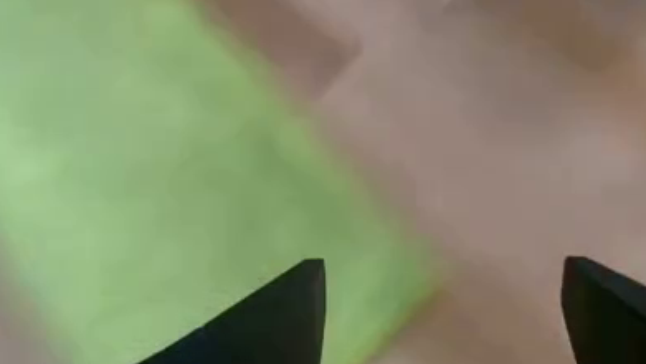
Comparing pixel [630, 267] with pixel [311, 27], the nearer to the camera is pixel [630, 267].
The camera is separated from pixel [395, 229] by 22.1 cm.
The estimated depth of pixel [451, 126] from the camera is 22.0 cm.
